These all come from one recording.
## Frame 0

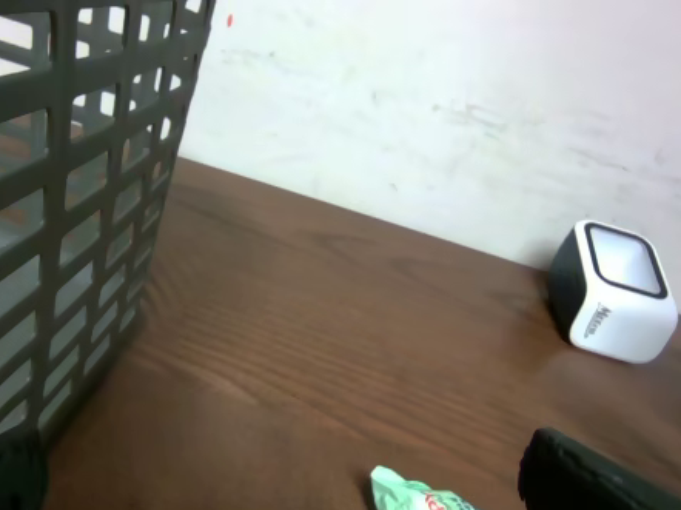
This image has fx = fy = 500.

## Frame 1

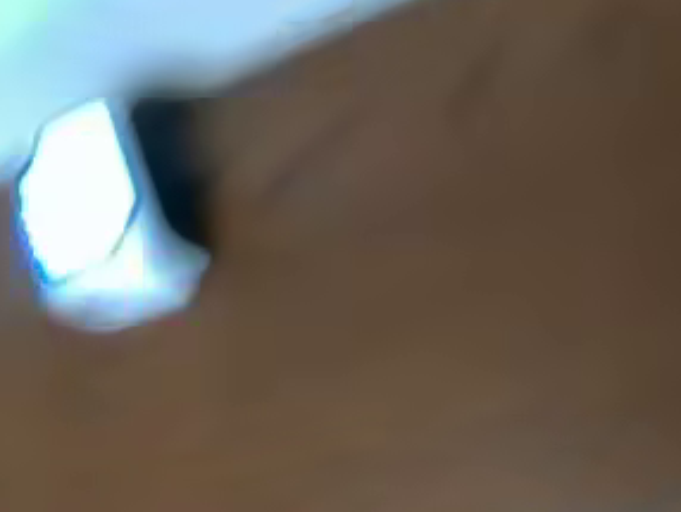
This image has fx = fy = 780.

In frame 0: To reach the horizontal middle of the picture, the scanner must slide left.
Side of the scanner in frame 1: left.
